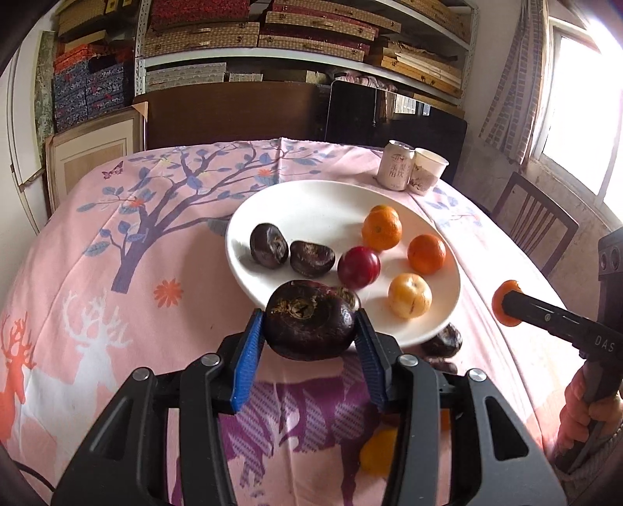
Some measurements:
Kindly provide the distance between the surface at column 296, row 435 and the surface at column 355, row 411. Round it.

About 2 inches.

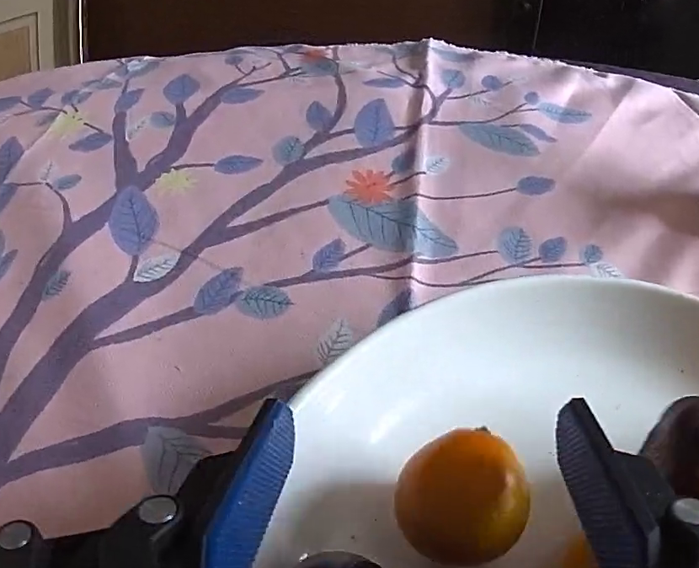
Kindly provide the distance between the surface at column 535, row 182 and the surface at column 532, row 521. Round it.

About 8 inches.

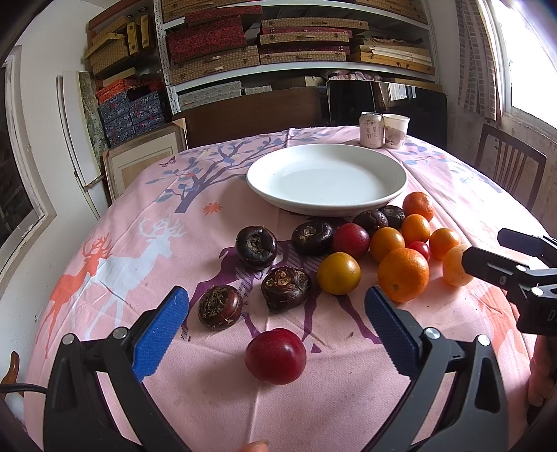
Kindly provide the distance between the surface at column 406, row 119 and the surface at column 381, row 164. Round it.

About 9 inches.

